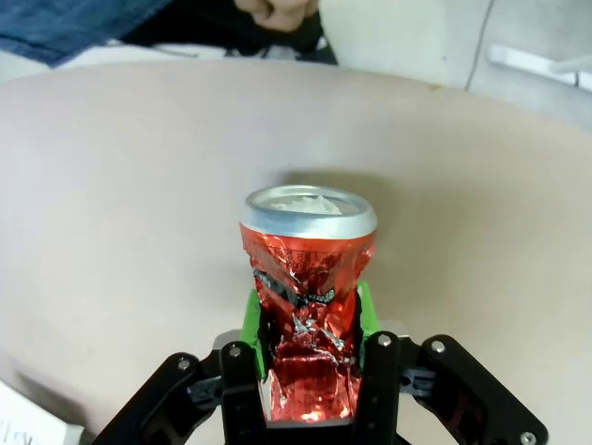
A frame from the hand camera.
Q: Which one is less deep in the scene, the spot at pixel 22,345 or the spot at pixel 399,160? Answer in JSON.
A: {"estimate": "spot at pixel 399,160"}
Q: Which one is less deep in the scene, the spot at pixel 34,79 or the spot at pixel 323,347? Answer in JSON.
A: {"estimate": "spot at pixel 323,347"}
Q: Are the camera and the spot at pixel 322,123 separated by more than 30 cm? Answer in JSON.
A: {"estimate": false}
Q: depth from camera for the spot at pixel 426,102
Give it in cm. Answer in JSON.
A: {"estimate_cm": 12.5}
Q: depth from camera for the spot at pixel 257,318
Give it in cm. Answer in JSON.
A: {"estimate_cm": 11.9}
